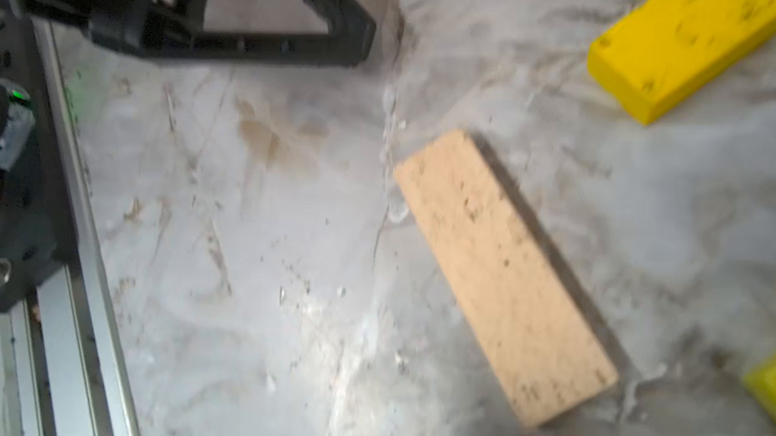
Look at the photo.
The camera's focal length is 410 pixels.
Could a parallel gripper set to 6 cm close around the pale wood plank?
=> yes
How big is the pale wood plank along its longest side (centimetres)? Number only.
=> 8.8
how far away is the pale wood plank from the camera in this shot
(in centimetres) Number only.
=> 12.7
